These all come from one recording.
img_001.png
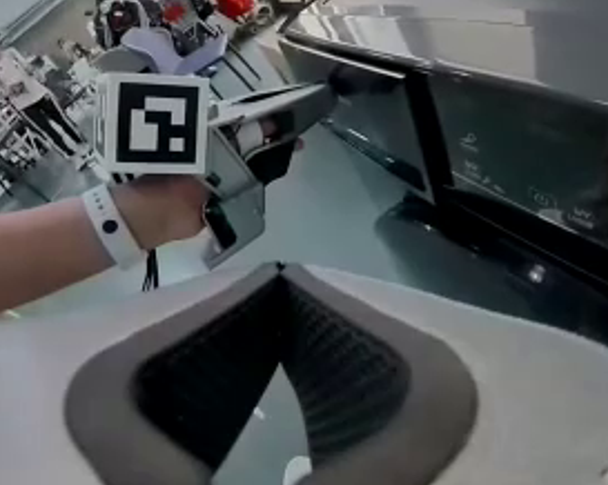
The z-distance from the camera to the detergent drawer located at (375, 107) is 25cm.
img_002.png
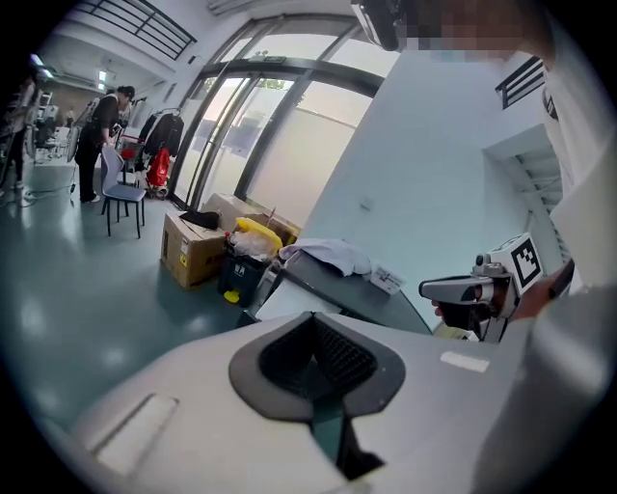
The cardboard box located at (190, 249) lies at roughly 80cm from the camera.
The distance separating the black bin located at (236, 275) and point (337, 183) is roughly 105cm.
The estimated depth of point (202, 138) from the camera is 158cm.
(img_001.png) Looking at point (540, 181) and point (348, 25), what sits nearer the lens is point (540, 181).
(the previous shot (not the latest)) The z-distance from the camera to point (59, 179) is 296cm.
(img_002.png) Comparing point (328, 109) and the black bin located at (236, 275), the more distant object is point (328, 109).
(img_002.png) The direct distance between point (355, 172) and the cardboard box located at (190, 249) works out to 131cm.
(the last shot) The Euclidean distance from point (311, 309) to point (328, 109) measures 192cm.
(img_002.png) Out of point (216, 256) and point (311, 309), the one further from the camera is point (216, 256).
